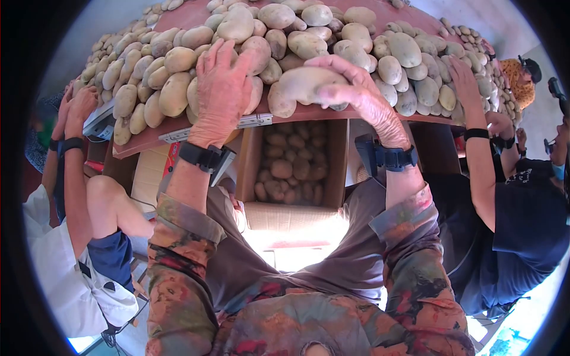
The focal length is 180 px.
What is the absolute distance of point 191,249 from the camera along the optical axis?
20.5 centimetres

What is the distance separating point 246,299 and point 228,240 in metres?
0.130

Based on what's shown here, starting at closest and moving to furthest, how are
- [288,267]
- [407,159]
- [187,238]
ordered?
[187,238] → [407,159] → [288,267]

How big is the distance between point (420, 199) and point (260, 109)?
0.319m

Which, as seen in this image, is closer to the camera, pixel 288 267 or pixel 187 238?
pixel 187 238

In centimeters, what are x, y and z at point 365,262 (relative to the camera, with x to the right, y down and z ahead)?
(12.9, 15.6, 32.3)

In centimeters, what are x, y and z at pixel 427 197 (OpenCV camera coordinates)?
(19.6, 2.0, 23.2)

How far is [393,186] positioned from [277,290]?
0.281 m

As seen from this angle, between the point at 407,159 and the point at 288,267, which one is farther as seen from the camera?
the point at 288,267

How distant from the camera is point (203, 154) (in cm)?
20.3

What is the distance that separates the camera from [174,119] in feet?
0.964

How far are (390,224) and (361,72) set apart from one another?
0.227 m

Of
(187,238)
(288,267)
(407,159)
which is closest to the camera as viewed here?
(187,238)

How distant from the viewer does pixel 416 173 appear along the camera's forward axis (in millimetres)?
232

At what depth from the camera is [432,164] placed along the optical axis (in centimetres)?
63.1

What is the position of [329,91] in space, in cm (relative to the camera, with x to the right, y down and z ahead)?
(3.4, -11.0, 19.8)

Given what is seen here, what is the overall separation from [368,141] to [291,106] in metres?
0.142

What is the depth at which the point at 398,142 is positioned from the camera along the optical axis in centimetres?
22.2

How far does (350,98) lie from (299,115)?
172 millimetres

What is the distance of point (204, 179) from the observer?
0.722 feet

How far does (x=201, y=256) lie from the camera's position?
22.6 centimetres

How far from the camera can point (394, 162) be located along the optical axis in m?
0.236
